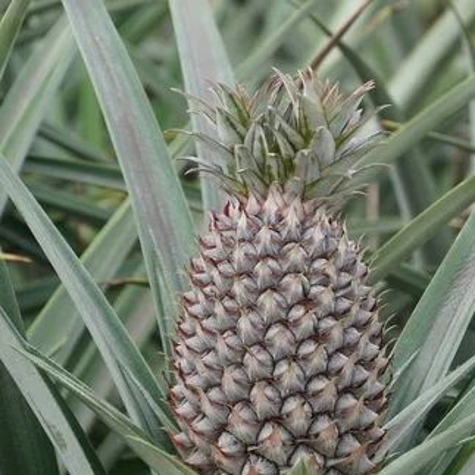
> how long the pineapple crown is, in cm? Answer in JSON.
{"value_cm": 11}
